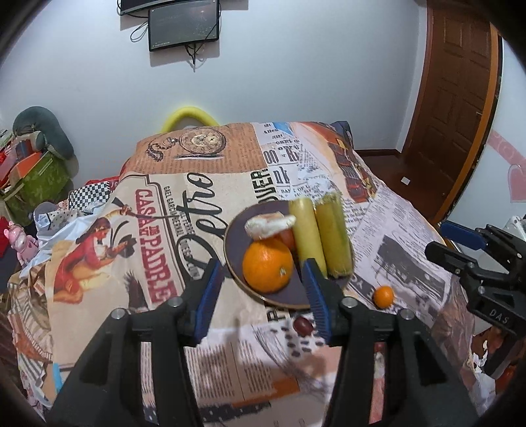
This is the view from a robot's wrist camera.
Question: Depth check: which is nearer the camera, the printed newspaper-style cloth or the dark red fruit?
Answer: the dark red fruit

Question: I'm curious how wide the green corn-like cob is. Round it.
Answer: 4 cm

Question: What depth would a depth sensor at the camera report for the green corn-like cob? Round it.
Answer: 24 cm

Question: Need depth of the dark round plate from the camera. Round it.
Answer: 24 cm

